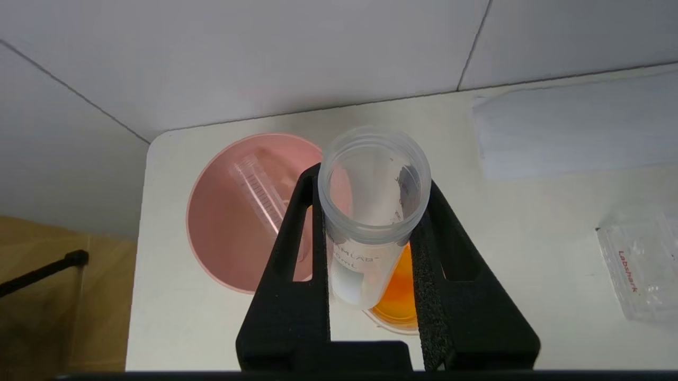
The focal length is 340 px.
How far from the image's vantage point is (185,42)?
0.29m

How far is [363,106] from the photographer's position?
413 mm

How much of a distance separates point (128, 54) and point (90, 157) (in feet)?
0.81

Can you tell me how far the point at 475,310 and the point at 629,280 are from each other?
359mm

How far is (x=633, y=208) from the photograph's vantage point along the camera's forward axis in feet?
1.12

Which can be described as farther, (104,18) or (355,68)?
(355,68)

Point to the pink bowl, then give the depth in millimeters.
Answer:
[222,237], 341 millimeters

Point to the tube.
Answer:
(371,211)

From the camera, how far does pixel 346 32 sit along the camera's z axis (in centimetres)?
30.4

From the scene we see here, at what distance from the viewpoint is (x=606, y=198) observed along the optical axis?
346mm

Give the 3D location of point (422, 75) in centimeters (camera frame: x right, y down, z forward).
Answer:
(9.5, -12.4, 37.5)

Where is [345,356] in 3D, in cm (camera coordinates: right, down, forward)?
(0.2, 3.0, 6.1)

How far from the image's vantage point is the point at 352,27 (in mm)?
299

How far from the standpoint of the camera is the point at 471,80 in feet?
1.28

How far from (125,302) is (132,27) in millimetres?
1184

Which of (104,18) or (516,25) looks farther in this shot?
(516,25)

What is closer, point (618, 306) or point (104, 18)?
point (104, 18)

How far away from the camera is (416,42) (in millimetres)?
323

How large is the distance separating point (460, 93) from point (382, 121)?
0.10m
